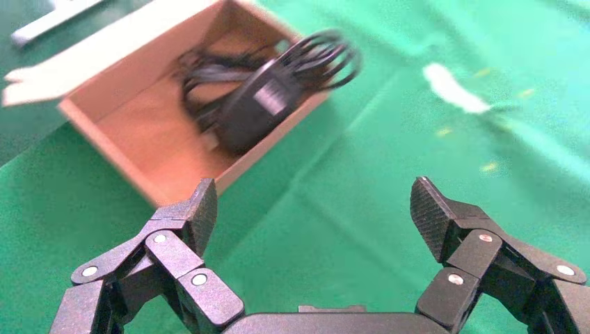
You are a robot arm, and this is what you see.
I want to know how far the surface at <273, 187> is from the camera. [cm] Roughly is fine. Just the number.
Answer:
34
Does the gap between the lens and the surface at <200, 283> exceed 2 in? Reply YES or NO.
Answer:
YES.
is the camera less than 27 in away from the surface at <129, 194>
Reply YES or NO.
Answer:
YES.
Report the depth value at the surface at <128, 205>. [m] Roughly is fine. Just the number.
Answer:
0.32
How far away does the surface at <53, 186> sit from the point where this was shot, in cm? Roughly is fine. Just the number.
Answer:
32
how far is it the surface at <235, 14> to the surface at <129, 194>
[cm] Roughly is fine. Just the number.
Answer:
26
